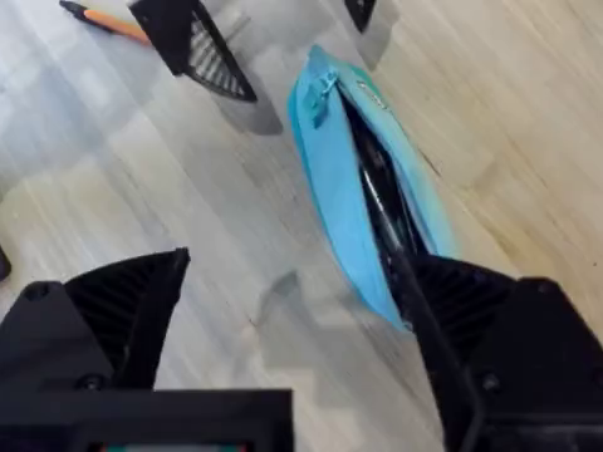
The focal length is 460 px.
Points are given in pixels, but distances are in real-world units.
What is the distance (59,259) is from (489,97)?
0.425 metres

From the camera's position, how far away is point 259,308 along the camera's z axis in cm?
41.2

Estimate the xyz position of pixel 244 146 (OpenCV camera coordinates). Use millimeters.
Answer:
(-53, -74, 425)

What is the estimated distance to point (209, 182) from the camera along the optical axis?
0.427m

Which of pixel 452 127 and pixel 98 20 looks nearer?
pixel 452 127

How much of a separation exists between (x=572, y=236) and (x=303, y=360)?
0.812 ft

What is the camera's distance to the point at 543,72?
400mm

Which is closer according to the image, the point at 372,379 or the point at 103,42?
the point at 372,379

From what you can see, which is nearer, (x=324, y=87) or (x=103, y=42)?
(x=324, y=87)

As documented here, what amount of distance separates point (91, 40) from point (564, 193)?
1.526ft

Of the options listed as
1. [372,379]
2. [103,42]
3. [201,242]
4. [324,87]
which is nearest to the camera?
[324,87]

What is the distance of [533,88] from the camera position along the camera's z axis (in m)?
0.400

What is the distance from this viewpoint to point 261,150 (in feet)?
1.388

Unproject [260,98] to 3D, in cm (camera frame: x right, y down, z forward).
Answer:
(-3.8, -12.0, 42.8)

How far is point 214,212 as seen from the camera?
0.424 meters

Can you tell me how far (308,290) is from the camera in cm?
40.7

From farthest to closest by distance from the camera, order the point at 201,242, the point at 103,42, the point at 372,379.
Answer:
the point at 103,42 > the point at 201,242 > the point at 372,379

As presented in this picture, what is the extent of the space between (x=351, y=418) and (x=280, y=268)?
14.1 cm

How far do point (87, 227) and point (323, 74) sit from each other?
272 millimetres

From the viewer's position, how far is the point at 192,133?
0.433m

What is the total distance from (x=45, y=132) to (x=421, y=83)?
0.368 m

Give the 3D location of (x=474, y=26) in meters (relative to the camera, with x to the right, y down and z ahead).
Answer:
(0.153, -0.177, 0.411)

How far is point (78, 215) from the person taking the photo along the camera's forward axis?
1.447ft
